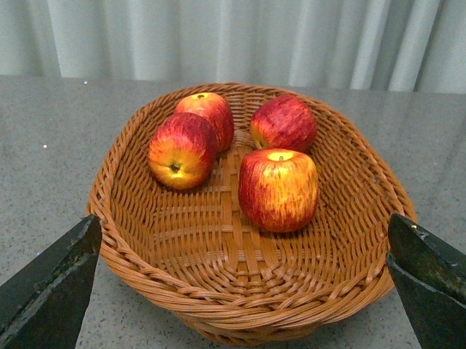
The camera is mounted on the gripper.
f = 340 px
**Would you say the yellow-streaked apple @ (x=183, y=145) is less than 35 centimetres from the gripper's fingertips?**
yes

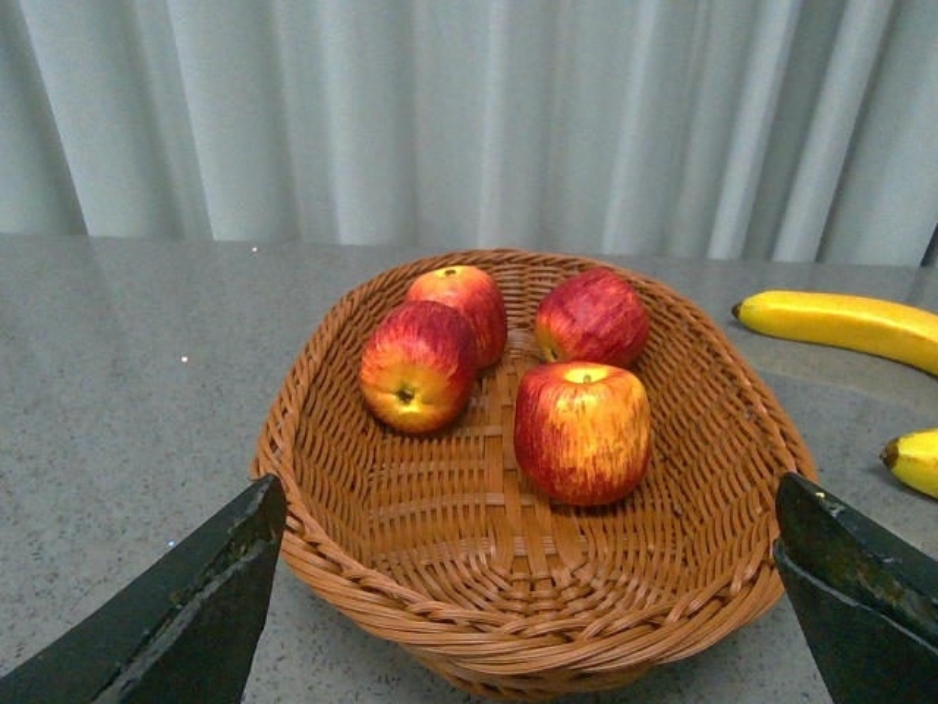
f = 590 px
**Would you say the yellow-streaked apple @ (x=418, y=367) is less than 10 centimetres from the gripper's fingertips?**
no

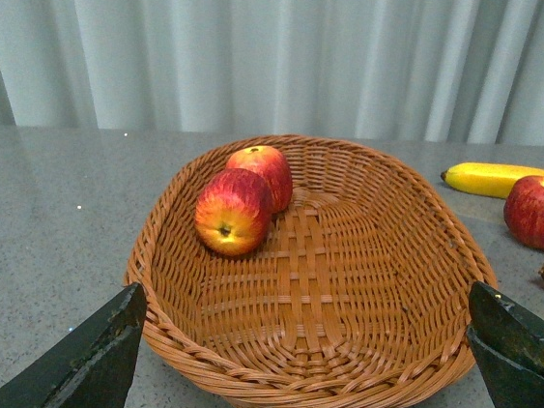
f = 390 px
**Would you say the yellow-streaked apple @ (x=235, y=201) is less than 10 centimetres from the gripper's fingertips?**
no

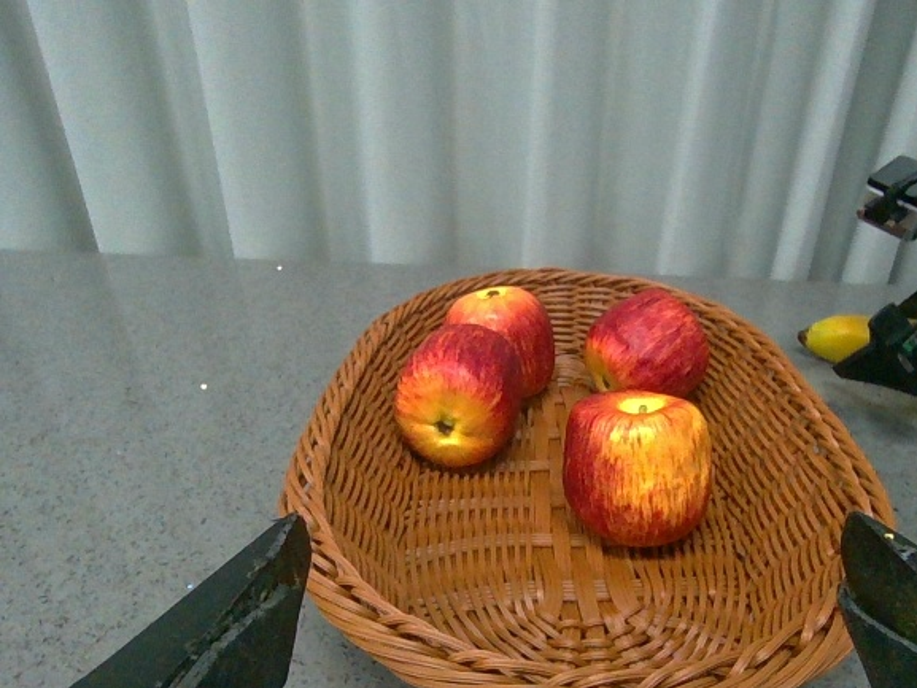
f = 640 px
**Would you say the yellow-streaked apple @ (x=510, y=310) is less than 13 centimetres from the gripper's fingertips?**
no

